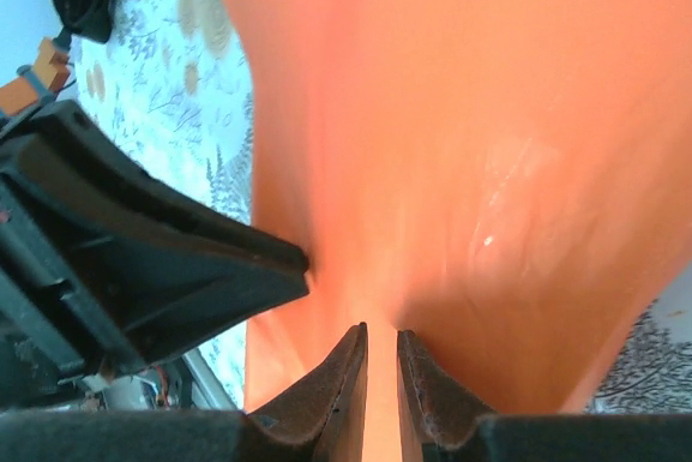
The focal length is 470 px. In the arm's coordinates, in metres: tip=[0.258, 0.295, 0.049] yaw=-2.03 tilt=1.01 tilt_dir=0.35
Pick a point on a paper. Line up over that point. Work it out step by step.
Paper: pixel (504, 136)
Going straight down, the gripper lands at: (418, 326)
Gap right in the picture ≈ 0.030 m
Gap up in the picture ≈ 0.062 m
Picture right, in the arm's axes = (cos(yaw), sin(yaw)) = (cos(-2.03), sin(-2.03)) = (-0.443, -0.896)
Picture up, in the arm's axes = (-sin(yaw), cos(yaw)) = (0.896, -0.443)
Move = gap right × picture right + gap up × picture up = 0.030 × (-0.443, -0.896) + 0.062 × (0.896, -0.443) = (0.042, -0.054) m
Goal = tip + move = (0.258, 0.295) + (0.042, -0.054) = (0.300, 0.241) m
Distance to move = √(0.042² + (-0.054)²) = 0.068 m
Lined up before the move (within 0.02 m)? 0.068 ≥ 0.02, so no
